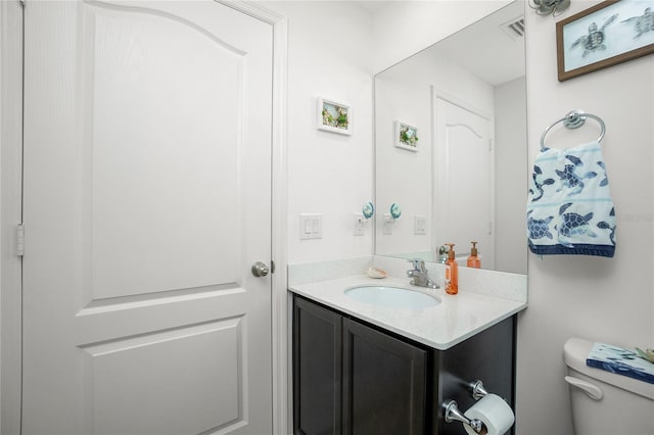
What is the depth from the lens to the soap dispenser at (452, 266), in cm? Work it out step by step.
Edges: (452, 243), (451, 295)
True size parallel to the image plane ≈ 23.8 cm
Size in pixels = √((452 − 451)² + (295 − 243)²) = 52 px
Focal length ≈ 290 px
Distance from the camera = focal length × true size / size in pixels = 290 × 23.8 / 52 = 132.7 cm
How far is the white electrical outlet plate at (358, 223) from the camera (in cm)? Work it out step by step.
Edges: (359, 213), (358, 235)
True size parallel to the image plane ≈ 13.2 cm
Size in pixels = √((359 − 358)² + (235 − 213)²) = 22 px
Distance from the camera = focal length × true size / size in pixels = 290 × 13.2 / 22 = 174.0 cm
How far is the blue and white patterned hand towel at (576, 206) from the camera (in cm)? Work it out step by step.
Edges: (585, 143), (585, 255)
True size parallel to the image plane ≈ 37.9 cm
Size in pixels = 255 − 143 = 112 px
Distance from the camera = focal length × true size / size in pixels = 290 × 37.9 / 112 = 98.1 cm
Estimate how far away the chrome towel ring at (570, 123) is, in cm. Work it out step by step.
Edges: (540, 137), (606, 128)
True size parallel to the image plane ≈ 23.7 cm
Size in pixels = √((606 − 540)² + (137 − 128)²) = 67 px
Distance from the camera = focal length × true size / size in pixels = 290 × 23.7 / 67 = 102.6 cm
